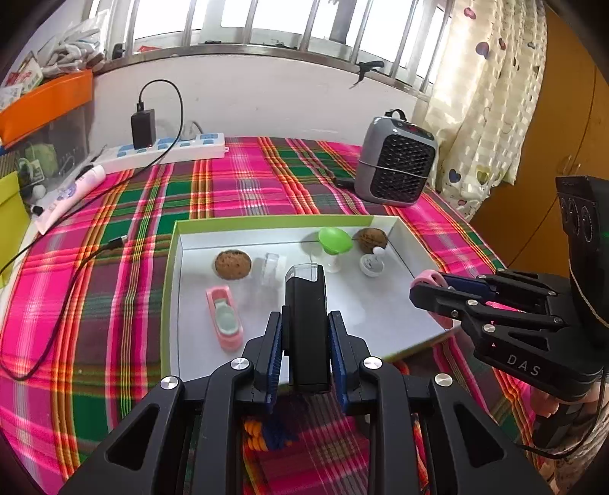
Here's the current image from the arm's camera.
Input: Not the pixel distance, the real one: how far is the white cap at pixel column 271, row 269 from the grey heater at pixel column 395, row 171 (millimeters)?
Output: Approx. 232 millimeters
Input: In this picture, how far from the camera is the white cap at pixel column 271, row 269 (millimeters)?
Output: Approx. 180 millimeters
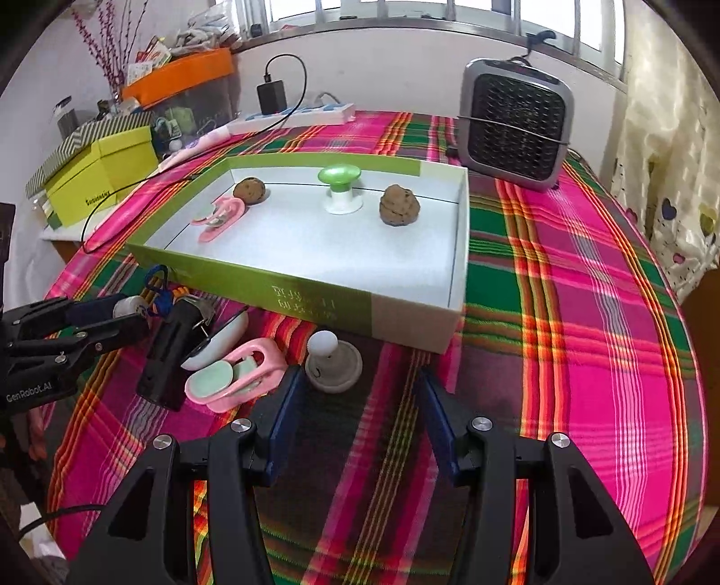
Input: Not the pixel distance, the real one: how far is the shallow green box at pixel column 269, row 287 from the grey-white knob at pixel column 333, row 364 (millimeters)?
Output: Approx. 51 millimeters
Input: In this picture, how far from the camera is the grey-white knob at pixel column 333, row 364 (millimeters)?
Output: Approx. 113 millimeters
